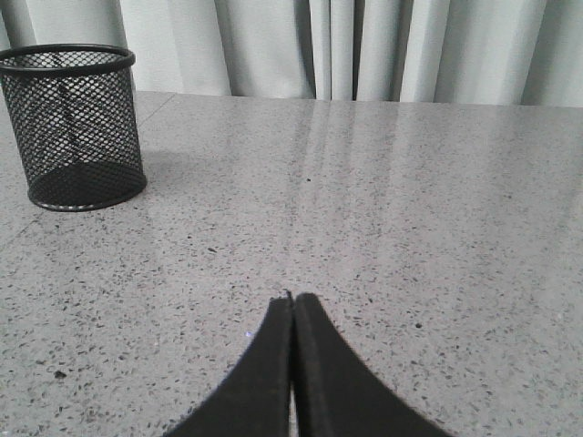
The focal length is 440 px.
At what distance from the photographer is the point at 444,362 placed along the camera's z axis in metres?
0.195

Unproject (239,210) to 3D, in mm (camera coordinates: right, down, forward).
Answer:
(-39, 1, 311)

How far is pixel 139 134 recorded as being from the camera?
443 mm

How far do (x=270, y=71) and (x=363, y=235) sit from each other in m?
0.383

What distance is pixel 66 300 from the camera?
0.735 ft

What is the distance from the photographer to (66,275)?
242 millimetres

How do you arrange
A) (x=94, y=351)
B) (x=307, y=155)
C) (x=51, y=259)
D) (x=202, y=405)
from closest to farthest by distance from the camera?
(x=202, y=405) → (x=94, y=351) → (x=51, y=259) → (x=307, y=155)

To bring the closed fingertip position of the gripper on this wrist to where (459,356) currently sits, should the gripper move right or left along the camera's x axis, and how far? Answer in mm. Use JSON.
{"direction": "right", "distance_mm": 72}

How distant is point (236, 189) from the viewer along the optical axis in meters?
0.339

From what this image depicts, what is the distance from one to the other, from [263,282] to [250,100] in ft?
1.192

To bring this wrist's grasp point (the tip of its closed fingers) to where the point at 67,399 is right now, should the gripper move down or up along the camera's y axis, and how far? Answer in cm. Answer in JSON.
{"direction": "down", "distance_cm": 4.2}

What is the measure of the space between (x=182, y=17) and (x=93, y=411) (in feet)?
1.599

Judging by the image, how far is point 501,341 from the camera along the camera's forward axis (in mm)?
206

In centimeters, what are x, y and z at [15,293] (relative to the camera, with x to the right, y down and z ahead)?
(-14.2, 4.3, 22.8)

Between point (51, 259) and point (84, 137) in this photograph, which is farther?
point (84, 137)

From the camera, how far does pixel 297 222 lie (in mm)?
298

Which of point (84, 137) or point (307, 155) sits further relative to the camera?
point (307, 155)

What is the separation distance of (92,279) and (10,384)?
0.068 metres

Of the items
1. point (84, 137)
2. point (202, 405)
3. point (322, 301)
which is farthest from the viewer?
point (84, 137)

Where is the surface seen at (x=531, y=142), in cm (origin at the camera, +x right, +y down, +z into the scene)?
(23.4, -6.6, 44.6)

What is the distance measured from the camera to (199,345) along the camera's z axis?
0.655 feet

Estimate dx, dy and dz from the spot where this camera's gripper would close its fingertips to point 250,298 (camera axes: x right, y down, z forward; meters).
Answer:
(-0.023, 0.014, 0.112)

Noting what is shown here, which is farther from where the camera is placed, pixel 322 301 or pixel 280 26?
pixel 280 26

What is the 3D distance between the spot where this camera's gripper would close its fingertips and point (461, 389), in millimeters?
102

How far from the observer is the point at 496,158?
0.405 metres

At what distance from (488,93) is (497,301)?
42.8 cm

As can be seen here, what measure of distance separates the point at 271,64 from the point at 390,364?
485 mm
